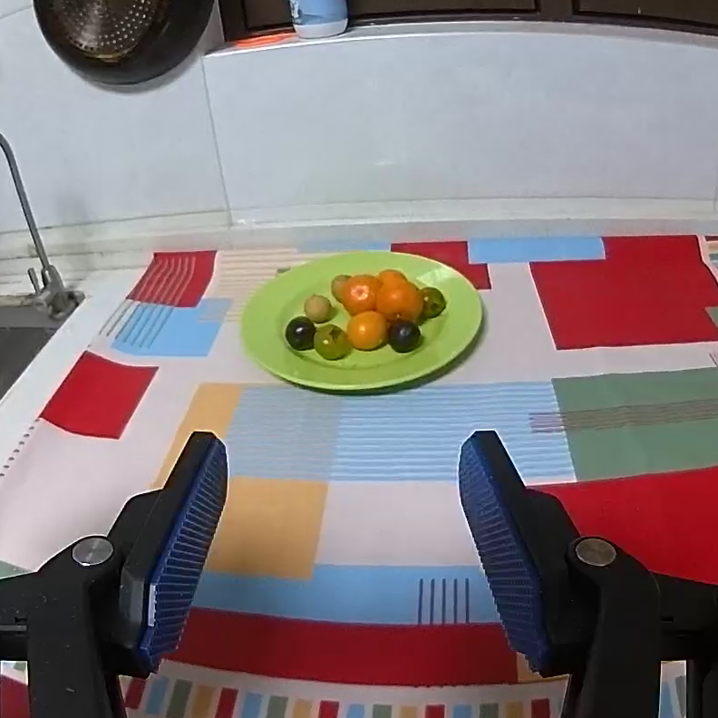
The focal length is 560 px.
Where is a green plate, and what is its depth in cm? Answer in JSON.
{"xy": [453, 305], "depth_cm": 50.5}
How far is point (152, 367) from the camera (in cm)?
49.2
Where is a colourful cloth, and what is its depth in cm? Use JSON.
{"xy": [653, 423], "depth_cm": 36.5}
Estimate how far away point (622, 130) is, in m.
0.54
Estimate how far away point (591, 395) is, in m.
0.40
